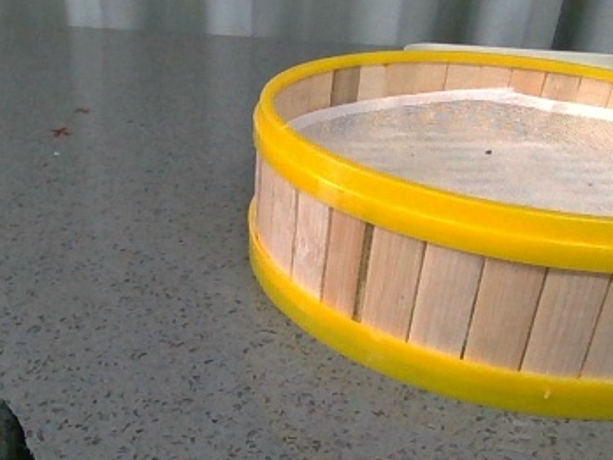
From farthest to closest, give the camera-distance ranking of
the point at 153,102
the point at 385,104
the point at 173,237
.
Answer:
the point at 153,102 > the point at 385,104 > the point at 173,237

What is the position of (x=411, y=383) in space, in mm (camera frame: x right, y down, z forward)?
(34, 50, 228)

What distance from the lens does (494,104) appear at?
1.304 ft

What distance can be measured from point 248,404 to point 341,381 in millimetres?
33

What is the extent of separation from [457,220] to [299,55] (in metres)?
0.526

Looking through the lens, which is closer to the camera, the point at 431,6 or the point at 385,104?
the point at 385,104

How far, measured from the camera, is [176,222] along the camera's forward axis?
0.333m

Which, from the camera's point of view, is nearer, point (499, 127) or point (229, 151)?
point (499, 127)

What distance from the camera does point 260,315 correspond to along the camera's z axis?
0.263 metres

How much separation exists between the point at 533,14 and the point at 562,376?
0.609 metres

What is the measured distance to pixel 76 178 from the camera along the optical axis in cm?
37.4

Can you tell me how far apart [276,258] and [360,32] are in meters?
0.555

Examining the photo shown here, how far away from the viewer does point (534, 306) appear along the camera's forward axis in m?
0.206

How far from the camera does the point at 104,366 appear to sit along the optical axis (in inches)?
8.94

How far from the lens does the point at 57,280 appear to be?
0.901ft

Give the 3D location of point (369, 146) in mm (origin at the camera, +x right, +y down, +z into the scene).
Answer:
(31, -41, 360)

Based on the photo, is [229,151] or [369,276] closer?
[369,276]

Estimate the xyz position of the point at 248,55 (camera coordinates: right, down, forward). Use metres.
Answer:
(-0.056, -0.164, 0.686)

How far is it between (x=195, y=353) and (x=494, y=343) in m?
0.098

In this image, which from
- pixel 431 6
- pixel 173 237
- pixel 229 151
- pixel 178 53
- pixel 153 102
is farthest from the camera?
pixel 431 6

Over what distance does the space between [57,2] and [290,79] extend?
51.9 centimetres

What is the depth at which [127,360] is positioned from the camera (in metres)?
0.231

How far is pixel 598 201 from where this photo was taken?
1.052 ft
